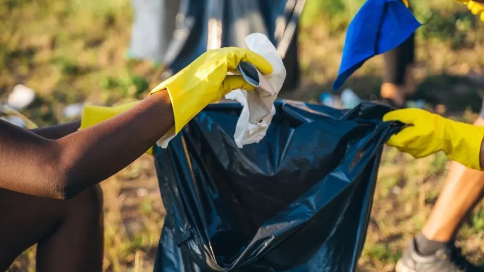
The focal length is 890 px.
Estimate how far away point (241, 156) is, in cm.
174.3
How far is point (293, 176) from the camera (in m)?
1.73
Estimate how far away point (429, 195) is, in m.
2.32
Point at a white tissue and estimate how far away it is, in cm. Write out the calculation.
Pixel: (255, 98)
Edges: (234, 137), (276, 49)
Span in pixels = √((276 − 234)² + (137 − 49)²) = 98 px
Physical span ≈ 18.0 cm
Depth = focal length × physical span / span in pixels = 890 × 18.0 / 98 = 163.5 cm
